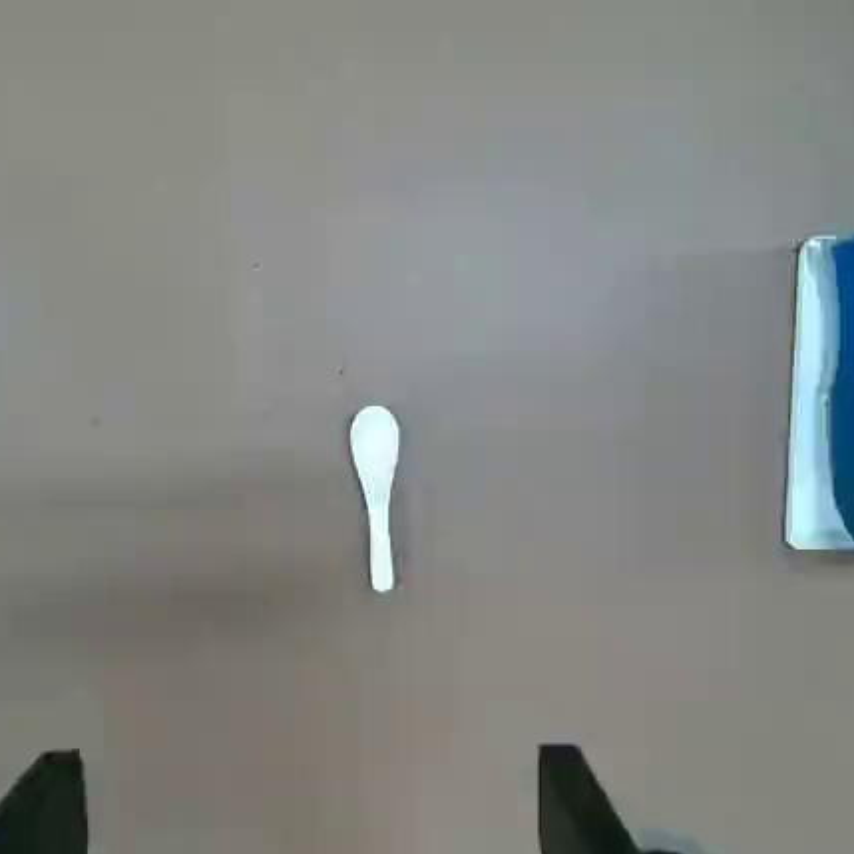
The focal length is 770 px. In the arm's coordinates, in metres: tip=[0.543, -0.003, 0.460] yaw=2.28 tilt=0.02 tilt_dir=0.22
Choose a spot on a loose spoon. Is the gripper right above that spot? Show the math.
Loose spoon: at (377, 496)
Going straight down, the gripper lands at: (357, 474)
Gap right in the picture: about 0.015 m
Gap up in the picture: about -0.017 m
Picture right, in the arm's axes = (cos(yaw), sin(yaw)) = (cos(2.28), sin(2.28)) = (-0.651, 0.759)
Picture up, in the arm's axes = (-sin(yaw), cos(yaw)) = (-0.759, -0.651)
Move = gap right * picture right + gap up * picture up = 0.015 * (-0.651, 0.759) + (-0.017) * (-0.759, -0.651) = (0.003, 0.022) m
New position = tip + move = (0.543, -0.003) + (0.003, 0.022) = (0.546, 0.019) m
Distance to move = sqrt(0.003^2 + 0.022^2) = 0.022 m
Lined up (within 0.02 m)? 0.022 >= 0.02, so no
